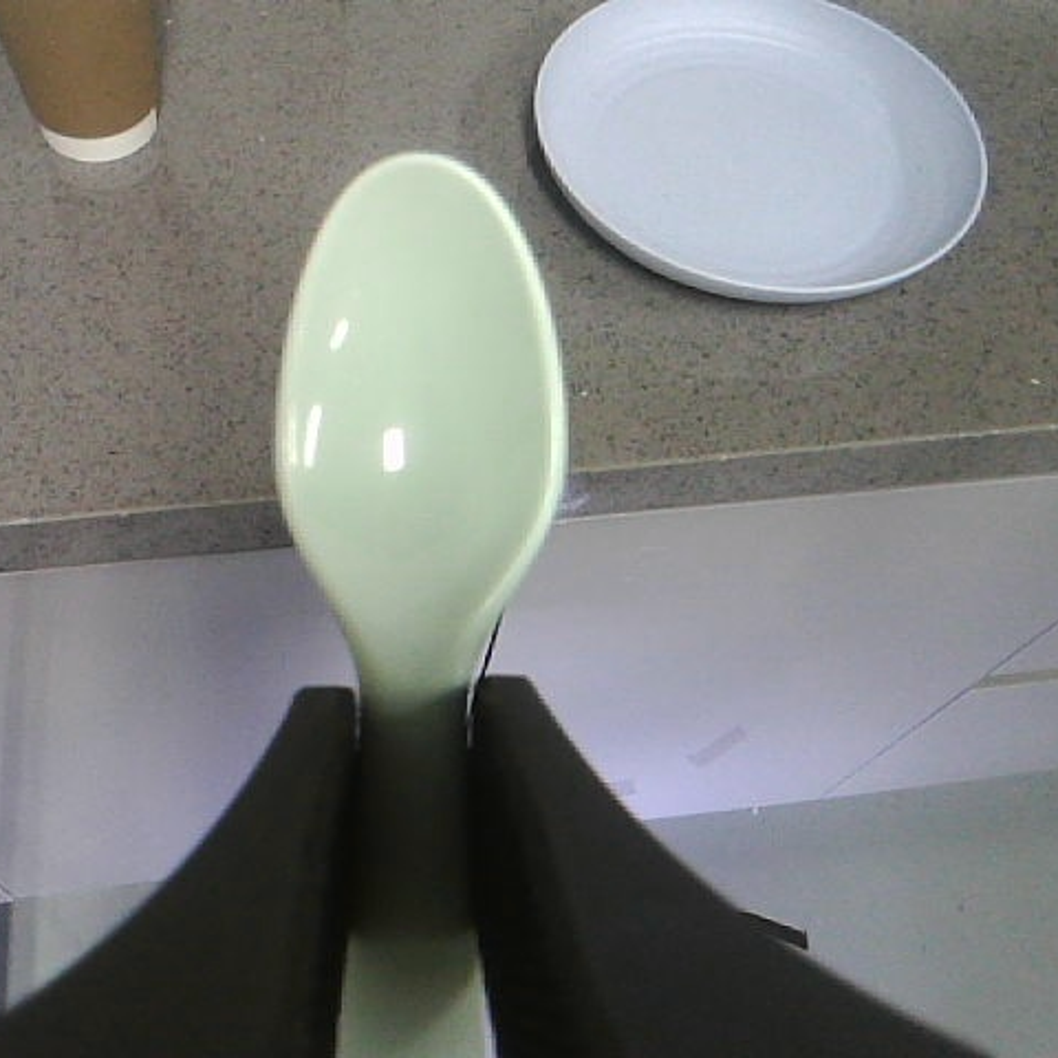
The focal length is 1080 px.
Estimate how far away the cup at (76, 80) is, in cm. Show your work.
Actual size ≈ 6.4 cm
Edges: (18, 80), (157, 80)
Apparent size = 157 - 18 = 139 px
Distance = focal length * actual size / apparent size = 1080 * 6.4 / 139 = 49.7 cm
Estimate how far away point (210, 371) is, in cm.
48.2
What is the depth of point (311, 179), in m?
0.545
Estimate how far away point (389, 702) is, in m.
0.117
